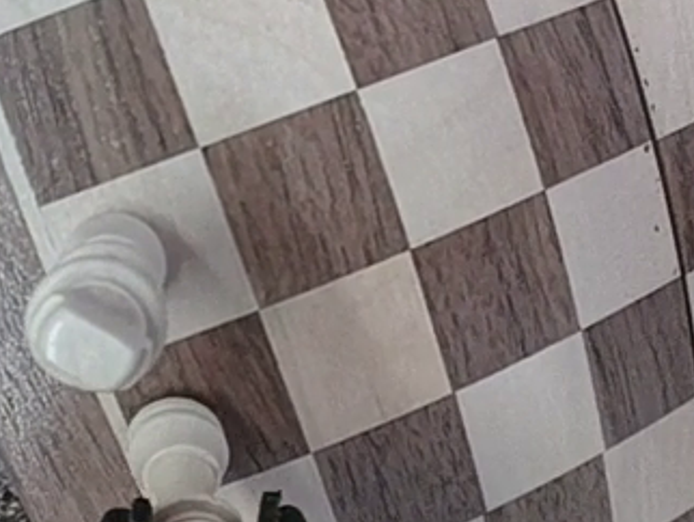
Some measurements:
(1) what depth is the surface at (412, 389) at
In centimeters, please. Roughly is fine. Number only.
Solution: 14
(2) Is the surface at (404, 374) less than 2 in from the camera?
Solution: No
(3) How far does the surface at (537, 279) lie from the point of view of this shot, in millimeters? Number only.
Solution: 145
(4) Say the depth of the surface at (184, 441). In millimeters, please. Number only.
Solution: 119
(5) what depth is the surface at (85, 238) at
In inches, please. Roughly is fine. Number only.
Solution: 5
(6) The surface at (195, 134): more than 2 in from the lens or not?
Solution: Yes
